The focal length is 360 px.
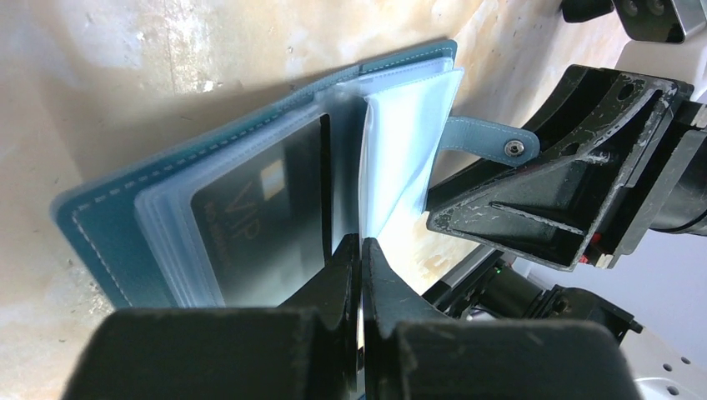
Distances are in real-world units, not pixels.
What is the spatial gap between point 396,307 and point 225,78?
0.08 m

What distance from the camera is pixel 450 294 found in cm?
39.0

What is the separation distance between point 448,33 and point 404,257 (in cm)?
14.9

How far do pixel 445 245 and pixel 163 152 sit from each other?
24.9cm

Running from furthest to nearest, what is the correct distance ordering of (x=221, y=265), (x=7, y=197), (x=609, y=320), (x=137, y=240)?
1. (x=609, y=320)
2. (x=221, y=265)
3. (x=137, y=240)
4. (x=7, y=197)

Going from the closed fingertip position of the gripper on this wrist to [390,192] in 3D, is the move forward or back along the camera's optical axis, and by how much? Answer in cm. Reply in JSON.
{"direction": "forward", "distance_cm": 2.8}

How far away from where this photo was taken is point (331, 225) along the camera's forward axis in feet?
0.54

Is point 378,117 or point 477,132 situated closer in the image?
point 378,117

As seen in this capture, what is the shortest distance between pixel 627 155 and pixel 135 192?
0.646 feet

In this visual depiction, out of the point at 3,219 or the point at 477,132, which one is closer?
the point at 3,219

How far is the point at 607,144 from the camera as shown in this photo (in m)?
0.17

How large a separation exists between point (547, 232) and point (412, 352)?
0.637 ft

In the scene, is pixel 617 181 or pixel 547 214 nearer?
pixel 617 181

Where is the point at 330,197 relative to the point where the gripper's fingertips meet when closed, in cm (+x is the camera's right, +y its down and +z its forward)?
(-1.2, -2.0, 0.5)

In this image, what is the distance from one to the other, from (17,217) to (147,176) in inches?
1.10

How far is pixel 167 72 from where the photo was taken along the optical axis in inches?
3.49

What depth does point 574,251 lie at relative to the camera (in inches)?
7.43

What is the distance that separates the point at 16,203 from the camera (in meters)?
0.08

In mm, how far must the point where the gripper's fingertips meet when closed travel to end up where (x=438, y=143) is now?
76

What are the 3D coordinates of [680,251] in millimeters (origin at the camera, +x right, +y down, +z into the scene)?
(498, 79, 552)

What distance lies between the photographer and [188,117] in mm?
98

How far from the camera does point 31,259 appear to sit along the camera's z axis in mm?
88

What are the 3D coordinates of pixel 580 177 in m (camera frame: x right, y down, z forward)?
(0.114, -0.011, 0.185)

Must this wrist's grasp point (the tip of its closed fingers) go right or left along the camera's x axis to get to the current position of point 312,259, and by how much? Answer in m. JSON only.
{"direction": "left", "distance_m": 0.022}

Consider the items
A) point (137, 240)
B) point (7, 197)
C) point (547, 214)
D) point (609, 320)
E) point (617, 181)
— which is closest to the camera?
point (7, 197)

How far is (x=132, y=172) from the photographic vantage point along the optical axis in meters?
0.09

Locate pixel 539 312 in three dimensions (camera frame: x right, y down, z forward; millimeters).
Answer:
(200, 125, 397)
